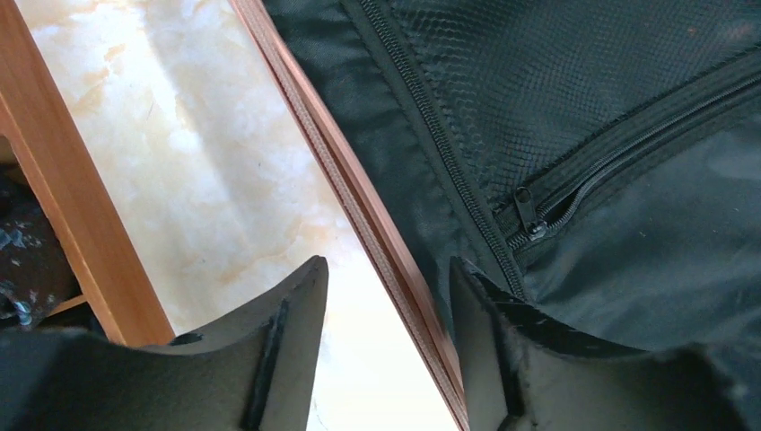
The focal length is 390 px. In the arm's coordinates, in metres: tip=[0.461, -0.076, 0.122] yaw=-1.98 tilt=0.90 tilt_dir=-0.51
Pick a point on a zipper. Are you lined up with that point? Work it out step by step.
Zipper: at (540, 229)
Spot straight below the gripper: (386, 265)
Gap right in the image ≈ 0.085 m
Gap up in the image ≈ 0.014 m
Image right, in the arm's axes = (cos(yaw), sin(yaw)) = (cos(-1.98), sin(-1.98)) = (-0.398, -0.917)
Image up, in the arm's axes = (-sin(yaw), cos(yaw)) = (0.917, -0.398)
Move = gap right × image right + gap up × image up = 0.085 × (-0.398, -0.917) + 0.014 × (0.917, -0.398) = (-0.021, -0.084) m
New position = tip + move = (0.461, -0.076) + (-0.021, -0.084) = (0.440, -0.160) m
Distance to move = √((-0.021)² + (-0.084)²) = 0.087 m
Lined up (within 0.02 m)? 0.087 ≥ 0.02, so no
